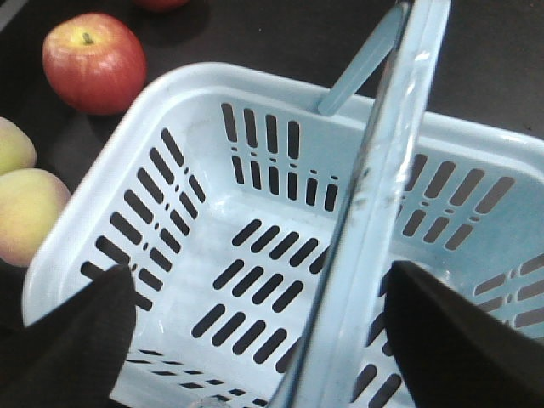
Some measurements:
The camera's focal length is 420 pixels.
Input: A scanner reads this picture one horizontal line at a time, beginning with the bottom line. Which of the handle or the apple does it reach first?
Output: The handle.
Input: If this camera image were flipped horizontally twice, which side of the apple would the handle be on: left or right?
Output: Right.
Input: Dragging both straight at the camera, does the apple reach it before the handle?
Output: No.
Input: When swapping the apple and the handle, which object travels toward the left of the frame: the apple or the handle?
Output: The handle.
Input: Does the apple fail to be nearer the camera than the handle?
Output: Yes.
